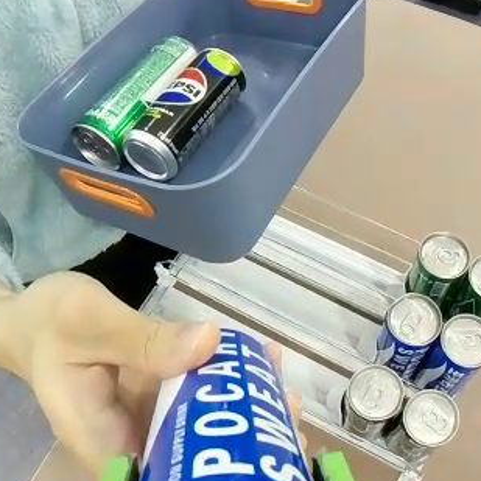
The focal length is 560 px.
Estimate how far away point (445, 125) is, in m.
0.750
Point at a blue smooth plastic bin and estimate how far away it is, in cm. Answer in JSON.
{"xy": [173, 217], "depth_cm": 37.7}
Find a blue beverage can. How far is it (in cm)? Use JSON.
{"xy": [464, 349], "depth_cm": 47.5}
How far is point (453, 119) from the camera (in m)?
0.753
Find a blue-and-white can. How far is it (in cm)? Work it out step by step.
Location: (411, 323)
Endpoints: (384, 318), (430, 348)
Span in the image = √((430 - 384)² + (348 - 318)²) = 55 px
True span ≈ 5.0 cm
Distance from the camera = focal length · true span / span in the image = 560 · 5.0 / 55 = 50.9 cm
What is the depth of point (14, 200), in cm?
54.3
